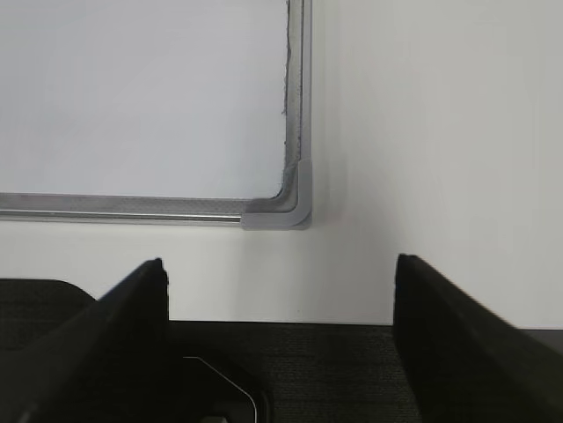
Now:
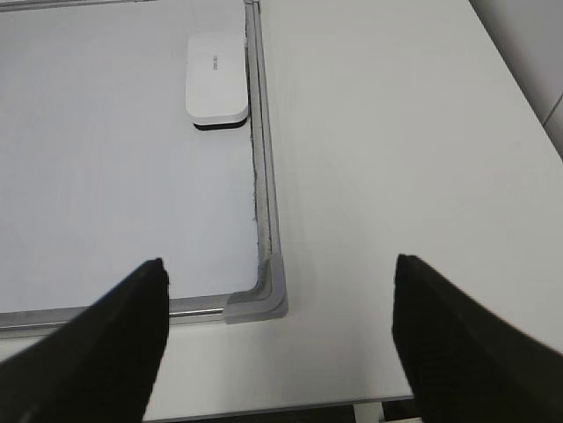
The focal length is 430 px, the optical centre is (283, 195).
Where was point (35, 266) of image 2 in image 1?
[30, 141]
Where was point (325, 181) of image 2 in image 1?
[374, 69]
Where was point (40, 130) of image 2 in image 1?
out of view
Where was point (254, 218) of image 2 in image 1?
[283, 111]
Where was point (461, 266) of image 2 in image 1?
[517, 194]
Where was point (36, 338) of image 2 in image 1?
[35, 224]
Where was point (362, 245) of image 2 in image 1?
[407, 157]
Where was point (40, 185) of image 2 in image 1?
[28, 37]
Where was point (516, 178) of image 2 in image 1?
out of view
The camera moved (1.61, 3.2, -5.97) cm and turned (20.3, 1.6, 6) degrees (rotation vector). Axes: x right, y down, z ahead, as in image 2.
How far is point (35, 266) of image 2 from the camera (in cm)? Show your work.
Same point in image 1: (30, 141)
Lens distortion: small
Corrected for the turn = (30, 141) rotated by (-20.3, -1.6, -6) degrees = (9, 325)
Parallax in y = 325 - 266 = 59 px
Pixels from centre = 325 - 195 = 130 px
Depth = (focal length × move down - pixels from centre × move ahead) / parallax = (430 × 3.2 - 130 × (-5.97)) / 59 = (1376 - (-776.1)) / 59 = 2152.1 / 59 = 36.5 cm
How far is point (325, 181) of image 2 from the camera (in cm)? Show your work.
Same point in image 1: (374, 69)
Lens distortion: small
Corrected for the turn = (374, 69) rotated by (-20.3, -1.6, -6) degrees = (353, 217)
Parallax in y = 217 - 181 = 36 px
Pixels from centre = 217 - 195 = 22 px
Depth = (focal length × move down - pixels from centre × move ahead) / parallax = (430 × 3.2 - 22 × (-5.97)) / 36 = (1376 - (-131.34)) / 36 = 1507.34 / 36 = 41.9 cm
